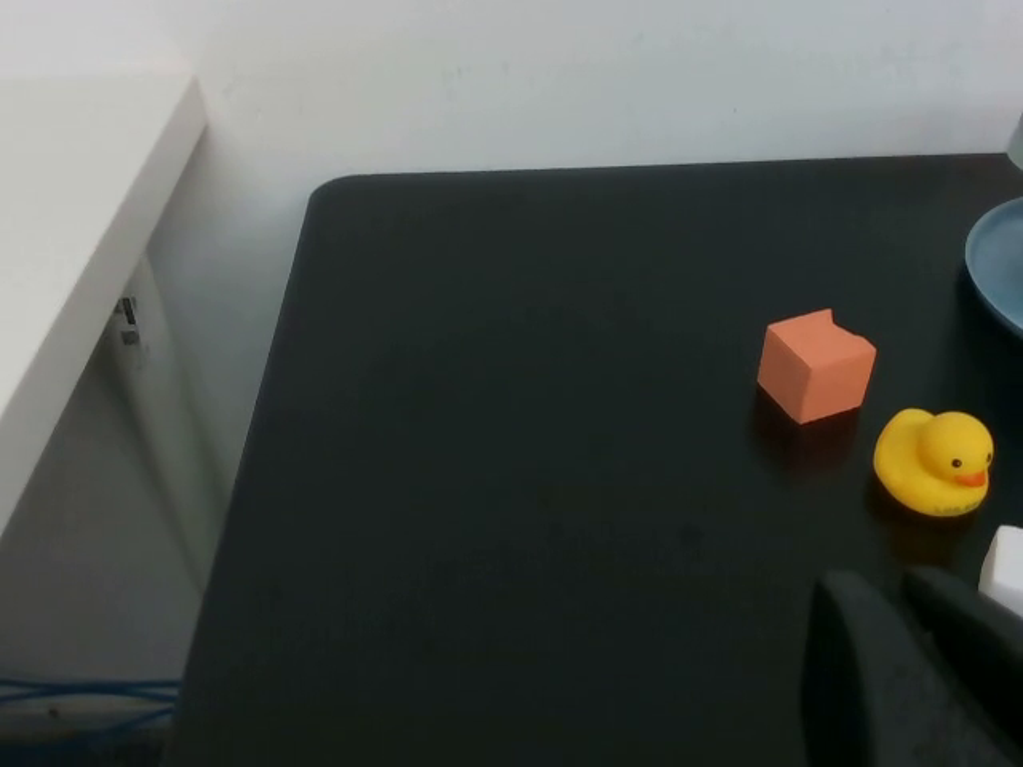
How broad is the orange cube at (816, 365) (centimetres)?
6.1 centimetres
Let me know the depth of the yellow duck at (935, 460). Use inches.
17.1 inches
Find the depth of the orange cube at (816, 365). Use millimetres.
472 millimetres
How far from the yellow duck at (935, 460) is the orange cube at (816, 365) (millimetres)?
71 millimetres
